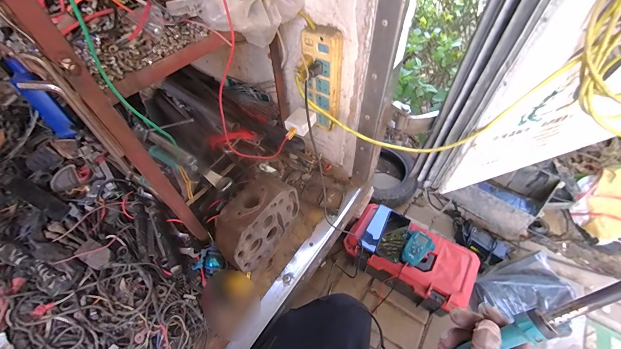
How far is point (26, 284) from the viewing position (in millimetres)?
590

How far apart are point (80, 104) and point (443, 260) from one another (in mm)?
868

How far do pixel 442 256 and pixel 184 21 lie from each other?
2.736 ft

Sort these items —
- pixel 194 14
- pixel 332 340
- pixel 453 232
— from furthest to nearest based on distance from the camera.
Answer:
1. pixel 453 232
2. pixel 332 340
3. pixel 194 14

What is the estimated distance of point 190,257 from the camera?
634 mm

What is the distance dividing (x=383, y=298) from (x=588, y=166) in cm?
106.7

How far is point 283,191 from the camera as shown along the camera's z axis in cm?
59.3

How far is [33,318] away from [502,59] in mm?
1016

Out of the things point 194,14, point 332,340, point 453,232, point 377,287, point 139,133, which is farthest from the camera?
point 453,232

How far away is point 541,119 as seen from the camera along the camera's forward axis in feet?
1.935

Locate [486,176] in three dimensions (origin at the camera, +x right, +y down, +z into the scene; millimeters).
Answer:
(479, 6, 736)

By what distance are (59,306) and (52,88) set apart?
500 millimetres

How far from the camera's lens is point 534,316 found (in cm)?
26.6

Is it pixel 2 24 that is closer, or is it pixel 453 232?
pixel 2 24

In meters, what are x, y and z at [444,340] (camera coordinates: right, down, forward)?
(0.155, 0.191, 0.312)

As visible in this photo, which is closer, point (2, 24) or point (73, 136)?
point (2, 24)

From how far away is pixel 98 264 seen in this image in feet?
1.950

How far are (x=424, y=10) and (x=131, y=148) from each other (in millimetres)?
1256

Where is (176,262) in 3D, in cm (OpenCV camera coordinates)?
(-30.3, 19.8, 61.1)

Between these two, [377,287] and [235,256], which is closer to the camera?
[235,256]

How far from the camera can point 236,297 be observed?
0.594m

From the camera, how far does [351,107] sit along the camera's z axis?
607 millimetres

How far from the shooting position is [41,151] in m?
0.781
